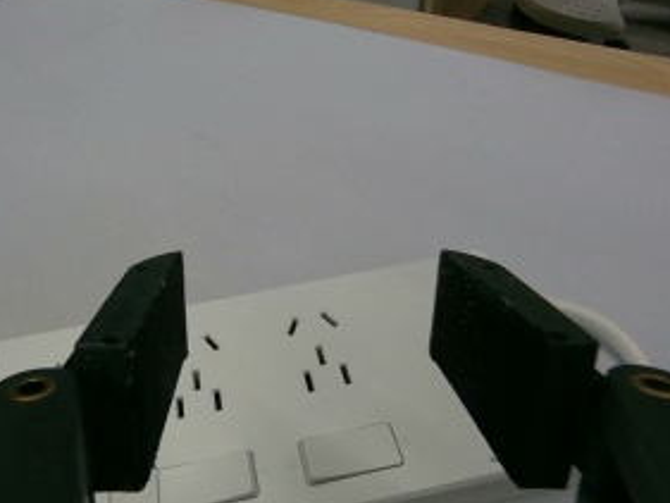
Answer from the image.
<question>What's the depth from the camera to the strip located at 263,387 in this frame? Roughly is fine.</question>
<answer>~0.17 m</answer>
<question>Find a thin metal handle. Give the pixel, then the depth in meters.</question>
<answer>I don't see a thin metal handle.</answer>
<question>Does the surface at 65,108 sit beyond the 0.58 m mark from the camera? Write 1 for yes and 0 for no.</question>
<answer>0</answer>
